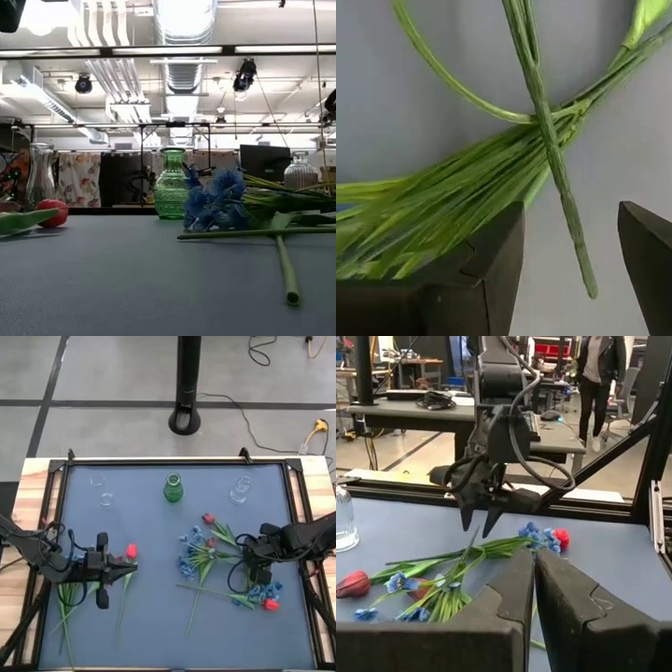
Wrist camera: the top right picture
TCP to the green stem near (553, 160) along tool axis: 0.033 meters
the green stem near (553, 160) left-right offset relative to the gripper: left: 0.009 meters
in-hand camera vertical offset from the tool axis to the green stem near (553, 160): up: 0.010 meters
